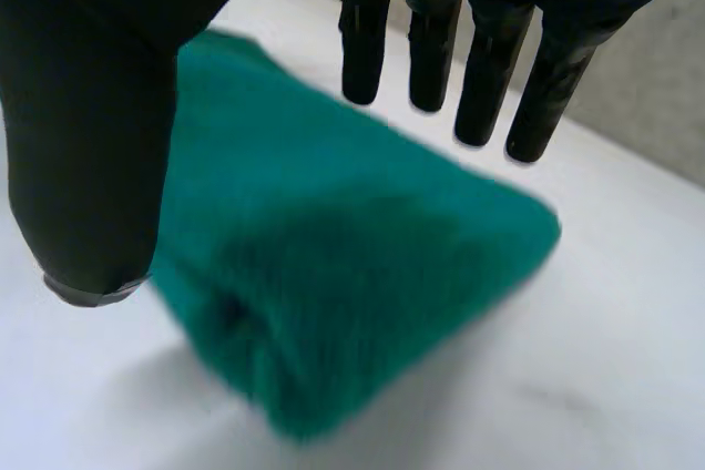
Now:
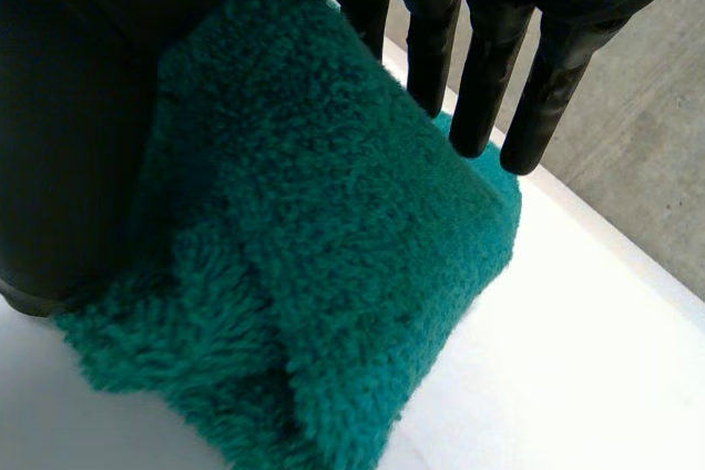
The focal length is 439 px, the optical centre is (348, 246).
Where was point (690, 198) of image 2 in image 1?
[644, 84]
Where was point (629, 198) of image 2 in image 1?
[591, 98]
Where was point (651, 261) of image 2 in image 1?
[619, 150]
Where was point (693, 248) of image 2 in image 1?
[657, 129]
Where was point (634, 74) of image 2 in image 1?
out of view
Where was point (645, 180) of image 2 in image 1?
[602, 77]
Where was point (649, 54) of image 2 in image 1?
out of view
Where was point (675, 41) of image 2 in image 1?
out of view
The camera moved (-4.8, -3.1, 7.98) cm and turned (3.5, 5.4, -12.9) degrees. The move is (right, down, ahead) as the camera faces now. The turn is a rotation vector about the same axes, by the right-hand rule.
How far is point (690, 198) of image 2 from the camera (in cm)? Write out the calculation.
In image 1: (644, 84)
Lens distortion: small
With the camera's turn undone = (644, 84) rotated by (-3.5, -5.4, 12.9) degrees = (607, 182)
Shift in x = 607 - 690 = -83 px
Pixels from centre = 607 - 348 = 259 px
Depth = (focal length * move right - pixels from centre * move ahead) / shift = (439 * (-4.8) - 259 * 7.98) / (-83) = (-2107.2 - 2066.82) / (-83) = -4174.02 / (-83) = 50.3 cm
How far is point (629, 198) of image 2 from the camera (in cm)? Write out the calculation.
In image 1: (591, 98)
Lens distortion: small
With the camera's turn undone = (591, 98) rotated by (-3.5, -5.4, 12.9) degrees = (559, 183)
Shift in x = 559 - 629 = -70 px
Pixels from centre = 559 - 348 = 211 px
Depth = (focal length * move right - pixels from centre * move ahead) / shift = (439 * (-4.8) - 211 * 7.98) / (-70) = (-2107.2 - 1683.78) / (-70) = -3790.98 / (-70) = 54.2 cm
